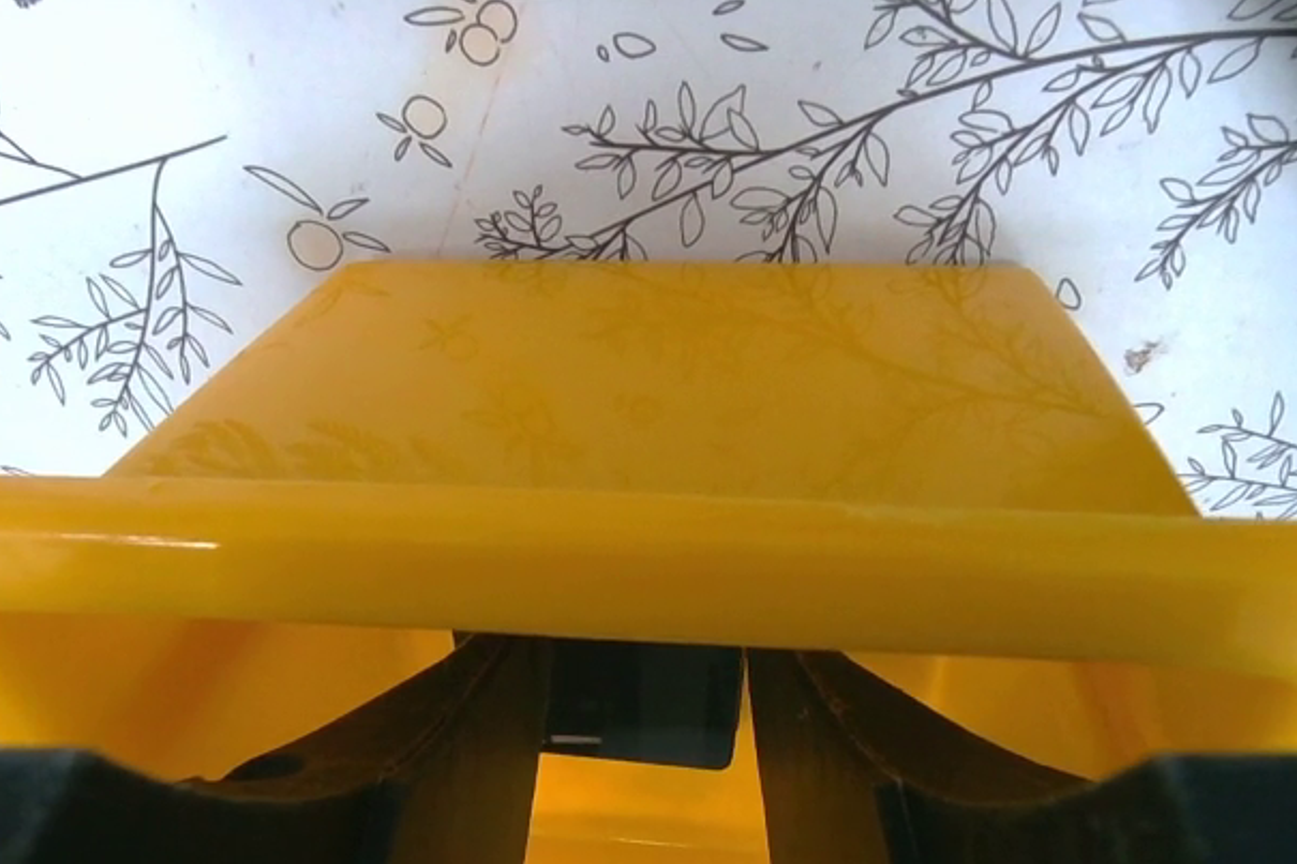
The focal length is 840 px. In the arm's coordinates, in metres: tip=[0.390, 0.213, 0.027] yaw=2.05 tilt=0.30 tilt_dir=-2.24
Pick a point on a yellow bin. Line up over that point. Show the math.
Yellow bin: at (884, 464)
Where the gripper would land: (653, 575)
Error right in the image ≈ 0.028 m
Error up in the image ≈ 0.059 m
Image right, in the arm's axes = (cos(yaw), sin(yaw)) = (cos(2.05), sin(2.05)) = (-0.461, 0.887)
Image up, in the arm's axes = (-sin(yaw), cos(yaw)) = (-0.887, -0.461)
Move = error right × image right + error up × image up = 0.028 × (-0.461, 0.887) + 0.059 × (-0.887, -0.461) = (-0.065, -0.002) m
Goal = tip + move = (0.390, 0.213) + (-0.065, -0.002) = (0.325, 0.211) m
Distance to move = √((-0.065)² + (-0.002)²) = 0.065 m
Lined up before moving (within 0.02 m)? 0.065 ≥ 0.02, so no
